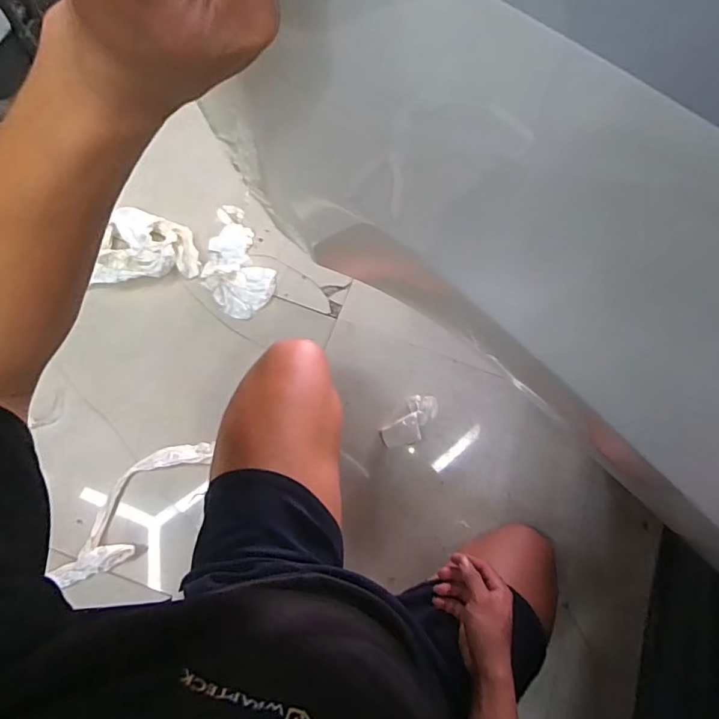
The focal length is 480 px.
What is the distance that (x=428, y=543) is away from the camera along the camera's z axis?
2.940 ft

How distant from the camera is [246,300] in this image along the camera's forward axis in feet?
3.33

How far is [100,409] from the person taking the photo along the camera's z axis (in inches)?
36.67

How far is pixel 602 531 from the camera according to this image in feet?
2.87

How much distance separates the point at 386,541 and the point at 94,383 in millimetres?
649

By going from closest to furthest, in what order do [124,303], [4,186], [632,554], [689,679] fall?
[4,186] < [689,679] < [632,554] < [124,303]

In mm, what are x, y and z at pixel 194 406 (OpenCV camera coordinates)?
(-332, 95, 960)

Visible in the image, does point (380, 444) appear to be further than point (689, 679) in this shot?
Yes

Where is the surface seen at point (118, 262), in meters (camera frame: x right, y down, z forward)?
(-0.498, -0.200, 0.983)

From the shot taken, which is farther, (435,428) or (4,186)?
(435,428)

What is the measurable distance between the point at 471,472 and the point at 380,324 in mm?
353

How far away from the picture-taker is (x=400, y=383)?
975mm

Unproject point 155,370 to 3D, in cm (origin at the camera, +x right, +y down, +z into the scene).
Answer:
(-41.6, 2.3, 97.0)

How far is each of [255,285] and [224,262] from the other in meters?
0.09

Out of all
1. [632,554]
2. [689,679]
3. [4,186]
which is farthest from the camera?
[632,554]

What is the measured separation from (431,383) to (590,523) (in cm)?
39.2

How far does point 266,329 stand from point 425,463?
425mm

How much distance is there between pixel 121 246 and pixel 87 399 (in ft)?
1.09

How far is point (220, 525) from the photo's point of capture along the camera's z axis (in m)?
0.60

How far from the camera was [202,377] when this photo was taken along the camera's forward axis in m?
0.97

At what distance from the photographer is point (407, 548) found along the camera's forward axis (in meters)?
0.90

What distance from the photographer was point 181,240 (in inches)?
40.11

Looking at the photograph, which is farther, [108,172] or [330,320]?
[330,320]
